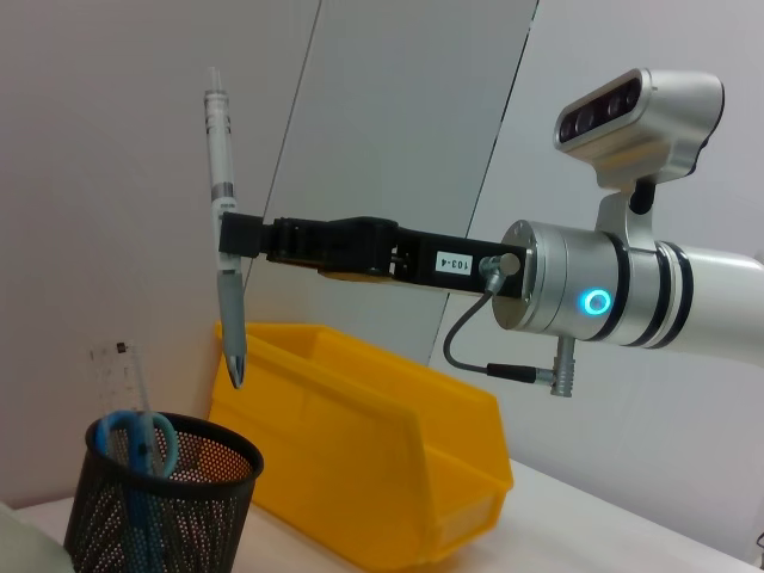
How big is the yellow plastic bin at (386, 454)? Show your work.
Real size: about 23.4 cm
Edge pixels: (214, 393), (499, 510)
Size in pixels = sqrt((499 - 214)^2 + (510 - 393)^2) = 308 px
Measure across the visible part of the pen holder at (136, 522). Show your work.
Real size: about 7.6 cm
Edge pixels: (76, 493), (252, 493)
Size in pixels = 252 - 76 = 176 px
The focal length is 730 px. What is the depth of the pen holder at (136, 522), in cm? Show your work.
Distance = focal length * real size / size in pixels = 730 * 7.6 / 176 = 31.5 cm
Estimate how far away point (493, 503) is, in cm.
55.1
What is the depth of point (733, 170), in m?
0.786
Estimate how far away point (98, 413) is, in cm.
48.6
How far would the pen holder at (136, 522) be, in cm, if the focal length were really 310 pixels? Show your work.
Distance = focal length * real size / size in pixels = 310 * 7.6 / 176 = 13.4 cm
